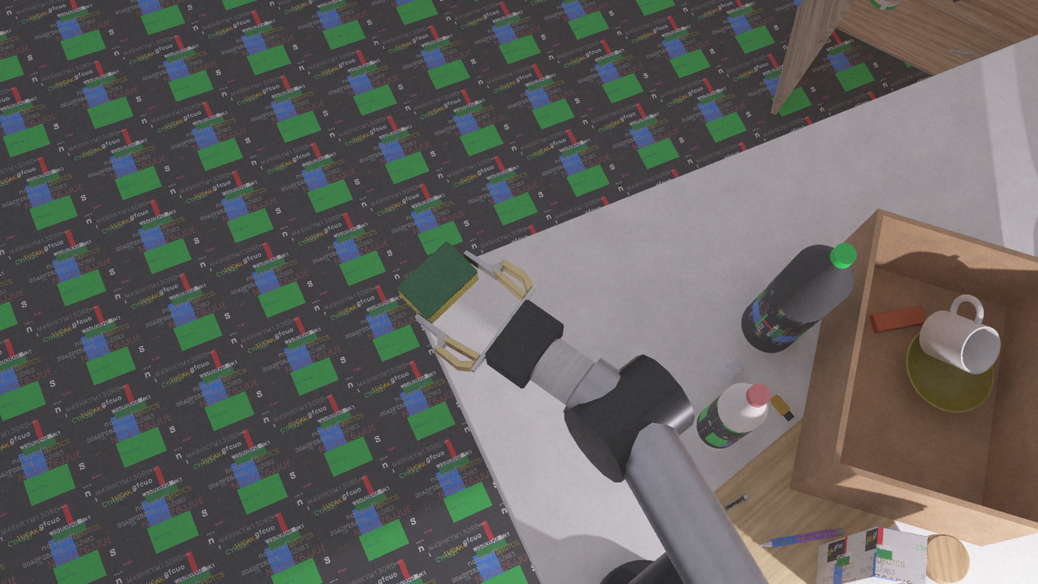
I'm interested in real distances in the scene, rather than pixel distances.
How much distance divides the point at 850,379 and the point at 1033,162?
645 mm

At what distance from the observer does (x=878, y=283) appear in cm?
180.4

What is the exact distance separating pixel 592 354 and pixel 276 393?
902mm

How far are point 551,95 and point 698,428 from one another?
1218 mm

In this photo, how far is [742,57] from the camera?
276.9 centimetres

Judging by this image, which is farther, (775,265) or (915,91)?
(915,91)

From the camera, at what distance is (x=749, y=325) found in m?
1.720

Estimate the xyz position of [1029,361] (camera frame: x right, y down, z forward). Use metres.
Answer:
(0.763, 0.104, 1.687)

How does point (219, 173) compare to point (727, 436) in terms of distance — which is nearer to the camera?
point (727, 436)

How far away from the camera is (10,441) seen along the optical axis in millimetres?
2264

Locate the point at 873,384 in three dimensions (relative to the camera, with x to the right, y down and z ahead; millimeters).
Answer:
(549, 143, 1746)

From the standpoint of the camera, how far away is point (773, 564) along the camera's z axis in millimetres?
1637

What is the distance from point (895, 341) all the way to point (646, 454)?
0.645 meters

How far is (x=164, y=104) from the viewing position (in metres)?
2.548

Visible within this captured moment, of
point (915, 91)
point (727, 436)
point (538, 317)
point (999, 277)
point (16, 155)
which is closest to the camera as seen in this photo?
point (538, 317)

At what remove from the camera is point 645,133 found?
2.666 metres

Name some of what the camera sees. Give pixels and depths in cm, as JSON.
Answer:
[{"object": "mug", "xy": [953, 334], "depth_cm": 166.4}]

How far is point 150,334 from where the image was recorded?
236.9 cm
